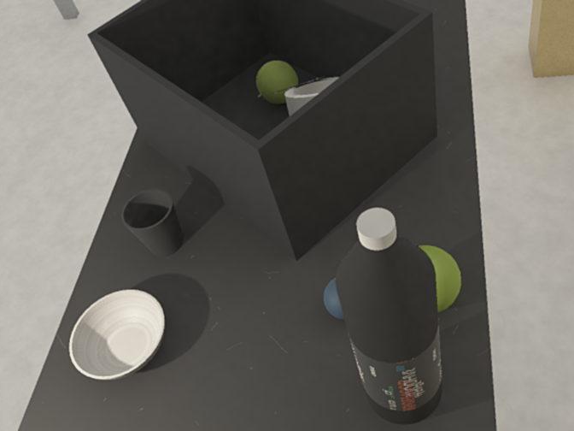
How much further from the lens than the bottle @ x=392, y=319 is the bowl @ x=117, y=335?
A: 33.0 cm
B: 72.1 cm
A
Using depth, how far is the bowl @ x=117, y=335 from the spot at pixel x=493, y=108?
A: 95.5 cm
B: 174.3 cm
B
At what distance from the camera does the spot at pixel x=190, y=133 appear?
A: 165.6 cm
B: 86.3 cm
B
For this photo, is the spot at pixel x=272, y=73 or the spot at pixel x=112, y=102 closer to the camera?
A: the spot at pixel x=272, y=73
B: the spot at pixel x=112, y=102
A
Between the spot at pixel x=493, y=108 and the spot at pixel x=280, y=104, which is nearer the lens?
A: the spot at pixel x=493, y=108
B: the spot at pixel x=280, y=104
B
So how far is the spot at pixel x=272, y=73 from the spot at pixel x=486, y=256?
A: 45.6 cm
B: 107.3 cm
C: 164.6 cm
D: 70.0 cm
B
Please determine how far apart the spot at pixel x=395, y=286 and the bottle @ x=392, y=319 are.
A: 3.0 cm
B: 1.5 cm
A
